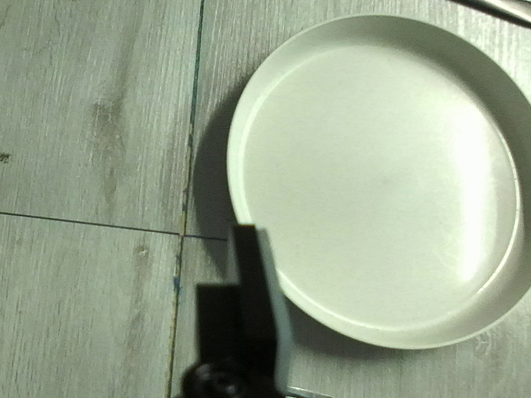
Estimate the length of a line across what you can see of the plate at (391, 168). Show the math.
Physical span: about 25.1 cm
Opposite edges: (301, 33), (489, 326)
Apparent span = sqrt((489 - 301)^2 + (326 - 33)^2) = 348 px
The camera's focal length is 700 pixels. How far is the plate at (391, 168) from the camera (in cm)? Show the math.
Depth = focal length * physical span / apparent span = 700 * 25.1 / 348 = 50.5 cm
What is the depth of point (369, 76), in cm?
54.1
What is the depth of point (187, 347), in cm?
48.1
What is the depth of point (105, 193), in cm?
49.6
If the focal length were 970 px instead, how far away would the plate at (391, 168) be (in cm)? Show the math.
Depth = focal length * physical span / apparent span = 970 * 25.1 / 348 = 70.0 cm
